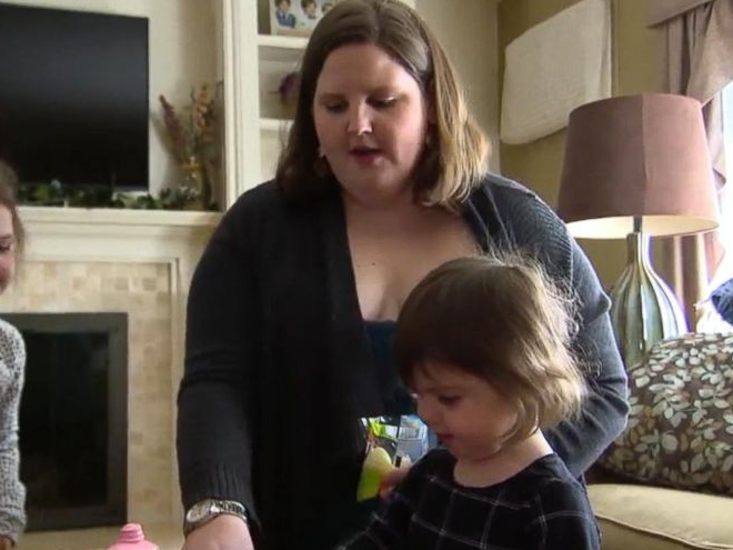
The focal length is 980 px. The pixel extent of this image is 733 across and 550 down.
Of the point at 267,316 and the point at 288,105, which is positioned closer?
the point at 267,316

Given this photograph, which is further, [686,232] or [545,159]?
[545,159]

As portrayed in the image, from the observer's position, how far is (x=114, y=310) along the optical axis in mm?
2976

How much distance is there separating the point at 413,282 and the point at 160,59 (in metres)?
2.35

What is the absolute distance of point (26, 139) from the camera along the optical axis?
2.91 m

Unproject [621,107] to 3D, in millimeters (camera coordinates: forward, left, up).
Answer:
(2108, -544, 358)

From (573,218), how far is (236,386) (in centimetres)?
135

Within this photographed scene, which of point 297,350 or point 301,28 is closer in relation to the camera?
point 297,350

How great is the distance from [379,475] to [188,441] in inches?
7.2

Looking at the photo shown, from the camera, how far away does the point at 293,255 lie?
1026 millimetres

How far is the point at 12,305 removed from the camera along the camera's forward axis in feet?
9.41

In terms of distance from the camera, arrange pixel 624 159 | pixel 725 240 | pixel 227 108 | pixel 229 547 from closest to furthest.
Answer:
pixel 229 547, pixel 624 159, pixel 725 240, pixel 227 108

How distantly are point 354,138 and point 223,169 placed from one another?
2137 mm

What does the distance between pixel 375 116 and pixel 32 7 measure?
7.64 ft

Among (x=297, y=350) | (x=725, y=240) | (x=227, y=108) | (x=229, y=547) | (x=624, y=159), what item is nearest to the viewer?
(x=229, y=547)

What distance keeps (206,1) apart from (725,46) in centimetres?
165

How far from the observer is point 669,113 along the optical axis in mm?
2105

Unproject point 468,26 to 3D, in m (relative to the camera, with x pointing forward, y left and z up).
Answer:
(3.53, -0.36, 0.89)

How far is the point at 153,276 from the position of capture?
119 inches

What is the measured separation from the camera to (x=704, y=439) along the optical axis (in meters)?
1.69

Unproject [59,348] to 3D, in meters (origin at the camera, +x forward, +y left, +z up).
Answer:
(2.96, 0.94, -0.22)

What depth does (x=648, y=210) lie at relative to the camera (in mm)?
2074

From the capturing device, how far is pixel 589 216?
84.1 inches
